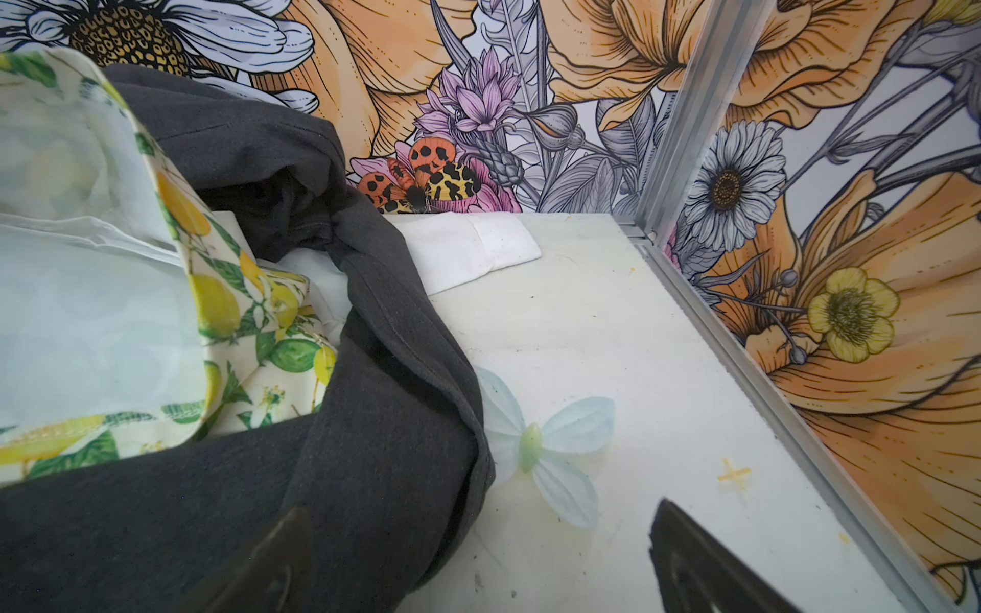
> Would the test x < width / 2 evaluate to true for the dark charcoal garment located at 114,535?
Yes.
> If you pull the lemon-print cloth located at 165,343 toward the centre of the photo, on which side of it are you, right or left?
Right.
